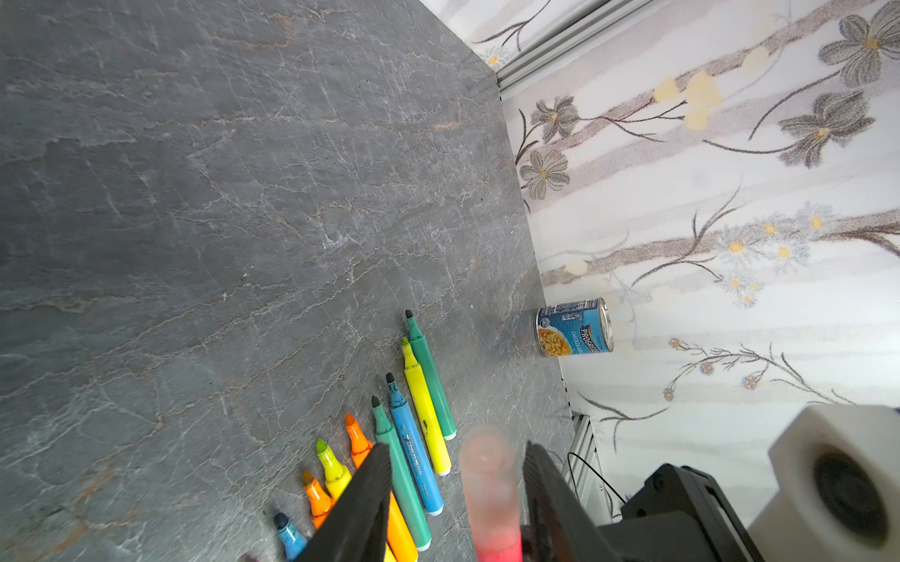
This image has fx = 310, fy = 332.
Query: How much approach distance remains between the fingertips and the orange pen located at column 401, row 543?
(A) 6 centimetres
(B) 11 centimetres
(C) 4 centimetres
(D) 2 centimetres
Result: A
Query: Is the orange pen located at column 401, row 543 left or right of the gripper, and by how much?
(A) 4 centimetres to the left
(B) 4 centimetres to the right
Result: A
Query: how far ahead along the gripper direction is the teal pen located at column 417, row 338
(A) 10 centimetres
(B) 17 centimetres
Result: B
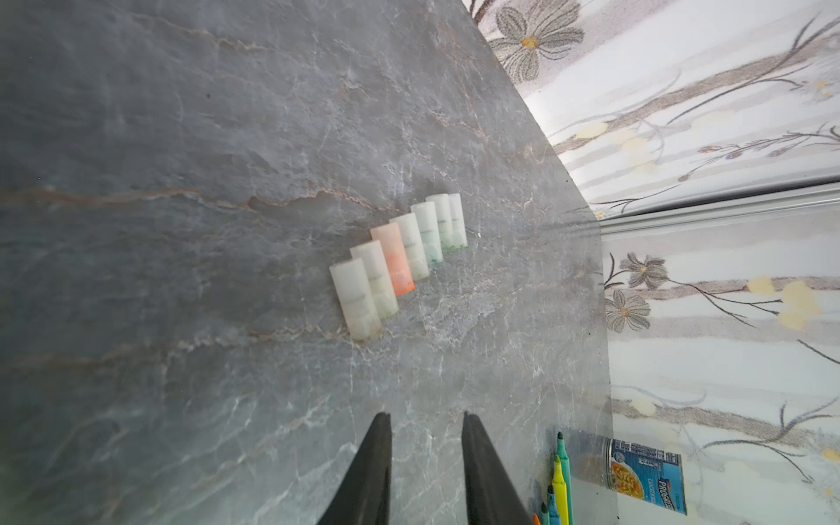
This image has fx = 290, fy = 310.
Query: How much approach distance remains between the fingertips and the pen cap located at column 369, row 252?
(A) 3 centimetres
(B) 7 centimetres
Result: B
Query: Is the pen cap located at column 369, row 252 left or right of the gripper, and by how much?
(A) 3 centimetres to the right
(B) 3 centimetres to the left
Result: B
